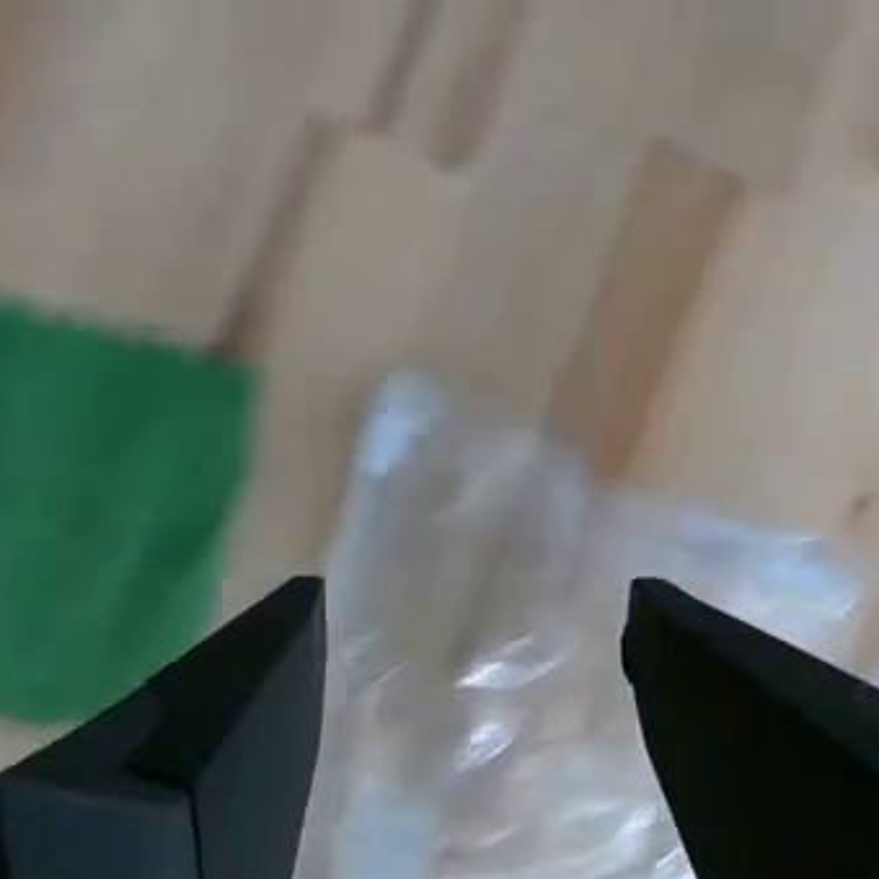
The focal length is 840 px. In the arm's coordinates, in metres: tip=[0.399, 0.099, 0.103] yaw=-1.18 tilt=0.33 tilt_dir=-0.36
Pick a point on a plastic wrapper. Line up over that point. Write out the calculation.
Plastic wrapper: at (487, 815)
Where the gripper would land: (347, 488)
Offset right in the picture ≈ 0.041 m
Offset up in the picture ≈ -0.096 m
Picture right, in the arm's axes = (cos(yaw), sin(yaw)) = (cos(-1.18), sin(-1.18)) = (0.381, -0.925)
Picture up, in the arm's axes = (-sin(yaw), cos(yaw)) = (0.925, 0.381)
Move = offset right · picture right + offset up · picture up = 0.041 · (0.381, -0.925) + (-0.096) · (0.925, 0.381) = (-0.073, -0.075) m
New position = tip + move = (0.399, 0.099) + (-0.073, -0.075) = (0.326, 0.024) m
Distance to move = √((-0.073)² + (-0.075)²) = 0.105 m
Already lined up (within 0.02 m)? 0.105 ≥ 0.02, so no
